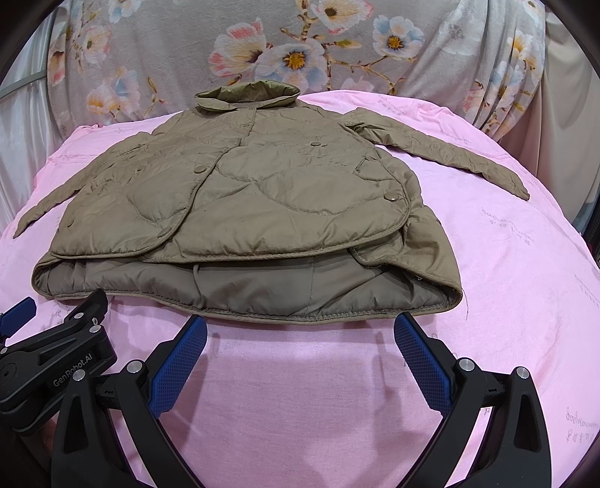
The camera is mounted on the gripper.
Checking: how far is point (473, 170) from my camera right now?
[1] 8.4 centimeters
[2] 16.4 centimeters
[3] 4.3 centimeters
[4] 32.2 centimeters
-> [4] 32.2 centimeters
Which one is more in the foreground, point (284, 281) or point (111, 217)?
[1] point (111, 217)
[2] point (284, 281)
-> [2] point (284, 281)
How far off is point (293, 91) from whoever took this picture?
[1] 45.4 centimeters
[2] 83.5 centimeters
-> [1] 45.4 centimeters
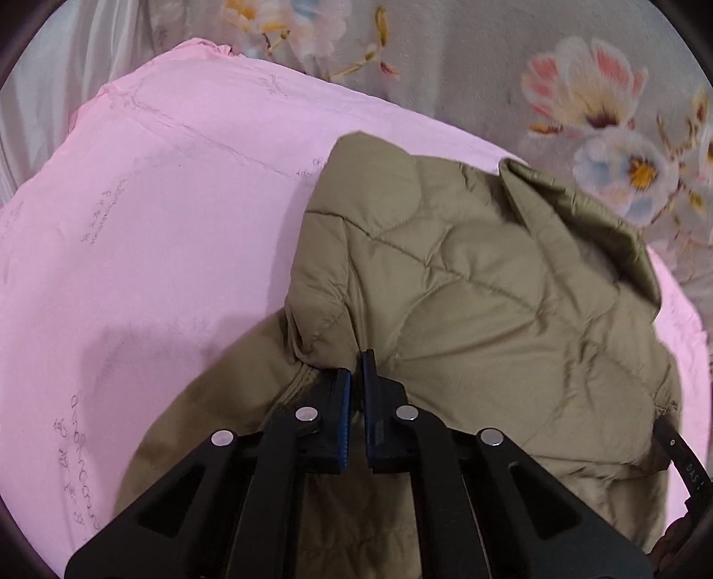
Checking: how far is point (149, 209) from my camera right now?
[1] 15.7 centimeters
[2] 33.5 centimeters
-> [1] 15.7 centimeters
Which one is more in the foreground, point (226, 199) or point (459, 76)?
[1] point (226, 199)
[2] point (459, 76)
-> [1] point (226, 199)
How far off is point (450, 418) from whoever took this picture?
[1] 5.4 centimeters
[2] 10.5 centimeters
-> [2] 10.5 centimeters
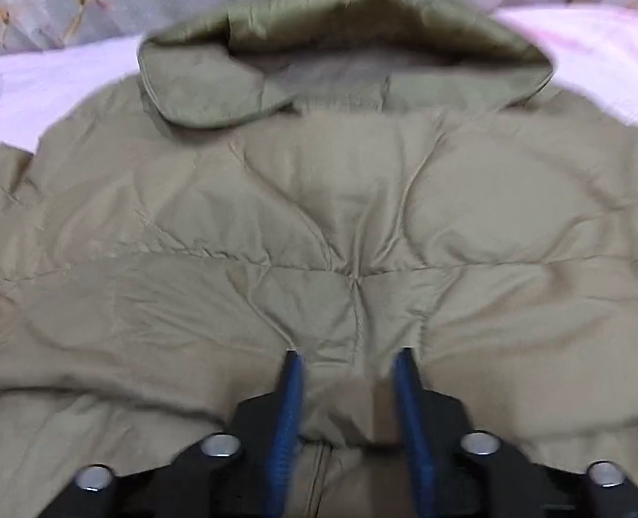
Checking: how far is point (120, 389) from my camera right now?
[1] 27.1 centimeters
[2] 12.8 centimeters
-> [2] 12.8 centimeters
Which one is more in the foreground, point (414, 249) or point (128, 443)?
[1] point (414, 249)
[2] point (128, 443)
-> [2] point (128, 443)
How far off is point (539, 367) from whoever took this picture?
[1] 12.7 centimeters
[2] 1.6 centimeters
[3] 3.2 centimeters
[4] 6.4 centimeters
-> [1] 12.7 centimeters
